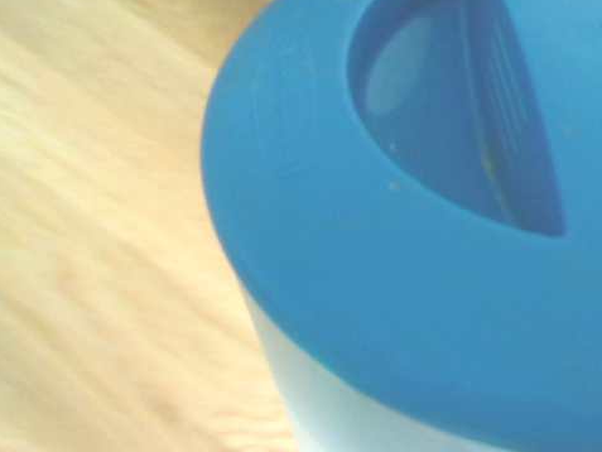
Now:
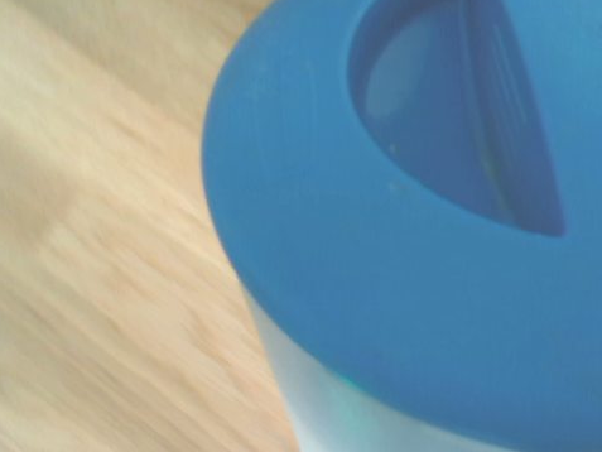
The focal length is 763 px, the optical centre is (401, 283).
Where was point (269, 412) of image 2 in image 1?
[136, 359]
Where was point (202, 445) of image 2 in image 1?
[65, 391]
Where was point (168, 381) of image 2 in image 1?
[33, 327]
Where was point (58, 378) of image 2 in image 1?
out of view
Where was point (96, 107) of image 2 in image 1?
out of view
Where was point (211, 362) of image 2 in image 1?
[78, 309]
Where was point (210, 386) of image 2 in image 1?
[75, 333]
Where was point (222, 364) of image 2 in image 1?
[89, 310]
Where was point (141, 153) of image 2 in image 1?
[15, 97]
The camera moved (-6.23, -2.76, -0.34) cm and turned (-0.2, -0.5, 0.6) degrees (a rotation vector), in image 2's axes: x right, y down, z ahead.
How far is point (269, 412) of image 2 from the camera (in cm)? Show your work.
Same point in image 1: (136, 359)
Lens distortion: small
With the camera's turn undone = (136, 359) rotated by (0.2, 0.5, -0.6) degrees = (144, 359)
Parallax in x = 144 − 269 = -125 px
Pixels from centre = 144 − 401 = -257 px
Depth = (focal length × move right − pixels from centre × move ahead) ÷ parallax = (763 × (-6.23) − (-257) × (-0.34)) ÷ (-125) = (-4753.49 − 87.38) ÷ (-125) = -4840.87 ÷ (-125) = 38.7 cm
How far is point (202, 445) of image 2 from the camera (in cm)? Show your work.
Same point in image 1: (65, 391)
Lens distortion: small
With the camera's turn undone = (65, 391) rotated by (0.2, 0.5, -0.6) degrees = (74, 391)
Parallax in x = 74 − 202 = -128 px
Pixels from centre = 74 − 401 = -327 px
Depth = (focal length × move right − pixels from centre × move ahead) ÷ parallax = (763 × (-6.23) − (-327) × (-0.34)) ÷ (-128) = (-4753.49 − 111.18) ÷ (-128) = -4864.67 ÷ (-128) = 38.0 cm
